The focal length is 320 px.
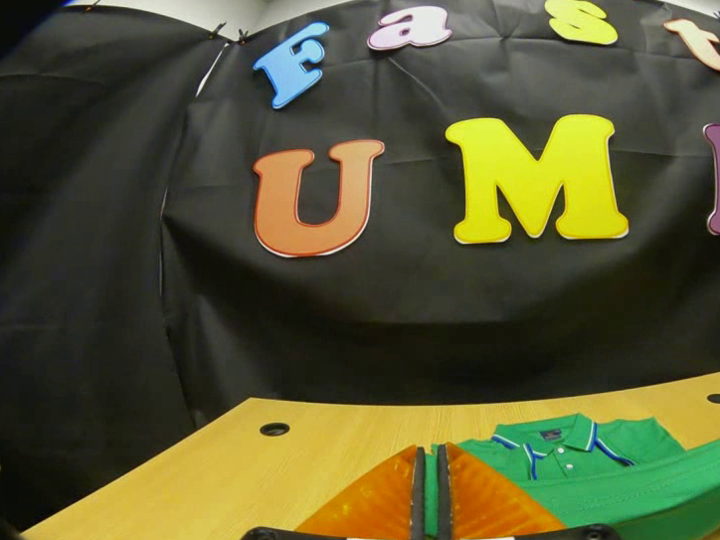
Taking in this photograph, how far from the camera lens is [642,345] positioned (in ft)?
1.41

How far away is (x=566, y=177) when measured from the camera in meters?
0.48

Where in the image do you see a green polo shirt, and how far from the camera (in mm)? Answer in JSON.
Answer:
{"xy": [592, 453], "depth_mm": 266}

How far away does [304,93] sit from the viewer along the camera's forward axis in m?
0.72

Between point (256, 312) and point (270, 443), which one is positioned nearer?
point (270, 443)

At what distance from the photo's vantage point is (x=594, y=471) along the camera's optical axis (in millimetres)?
228

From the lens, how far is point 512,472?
278 mm

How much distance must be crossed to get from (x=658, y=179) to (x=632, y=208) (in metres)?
0.10

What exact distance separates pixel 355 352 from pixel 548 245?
17.45 inches

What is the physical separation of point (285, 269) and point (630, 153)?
2.435ft

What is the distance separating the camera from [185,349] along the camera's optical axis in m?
0.69

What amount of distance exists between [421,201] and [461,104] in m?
0.27

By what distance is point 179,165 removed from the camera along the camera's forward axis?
2.415 ft

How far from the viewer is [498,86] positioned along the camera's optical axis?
53.4 cm

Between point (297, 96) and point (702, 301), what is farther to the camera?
point (297, 96)

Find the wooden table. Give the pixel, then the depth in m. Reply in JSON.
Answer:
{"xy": [234, 483], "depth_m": 0.314}

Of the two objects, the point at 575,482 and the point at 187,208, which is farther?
the point at 187,208

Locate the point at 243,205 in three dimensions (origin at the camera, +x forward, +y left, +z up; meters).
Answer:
(0.696, 0.275, 0.173)

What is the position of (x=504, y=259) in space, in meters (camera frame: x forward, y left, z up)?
(0.538, -0.261, 0.028)
